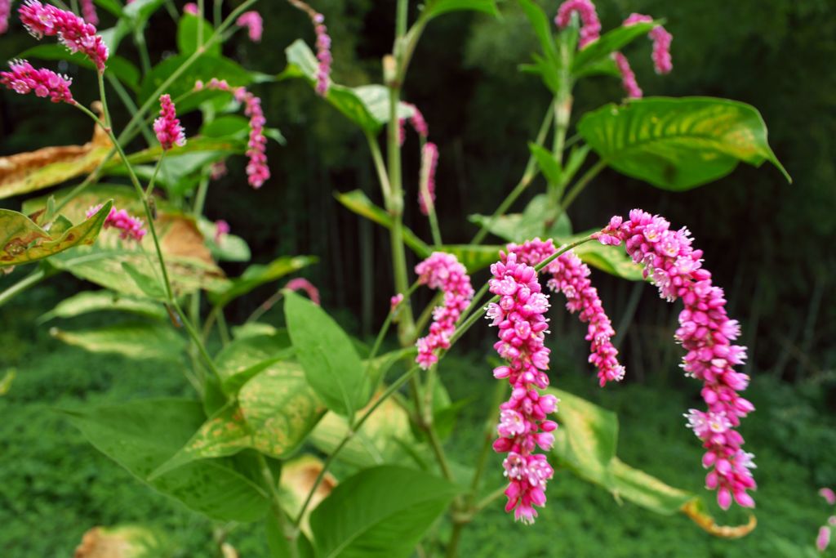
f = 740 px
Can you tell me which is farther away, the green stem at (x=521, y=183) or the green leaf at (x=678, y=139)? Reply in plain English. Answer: The green stem is further.
